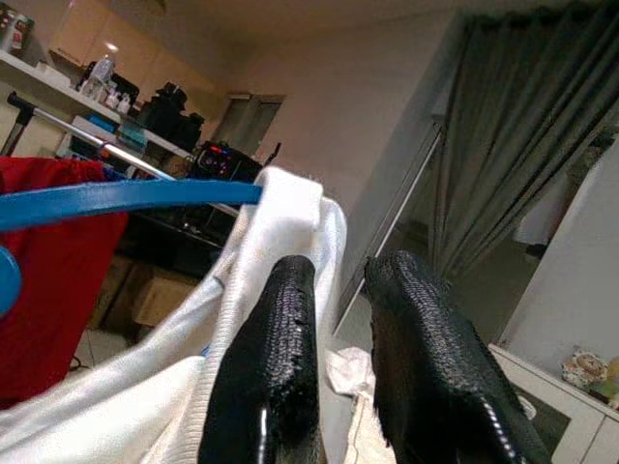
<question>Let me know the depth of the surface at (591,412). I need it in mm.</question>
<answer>1056 millimetres</answer>
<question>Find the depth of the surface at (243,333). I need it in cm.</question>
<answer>6.9 centimetres</answer>
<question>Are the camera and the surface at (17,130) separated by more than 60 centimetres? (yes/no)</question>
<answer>yes</answer>
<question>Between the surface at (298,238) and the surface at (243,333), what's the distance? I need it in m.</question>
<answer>0.079 metres</answer>
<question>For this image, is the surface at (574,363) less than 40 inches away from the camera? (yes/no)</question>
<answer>no</answer>
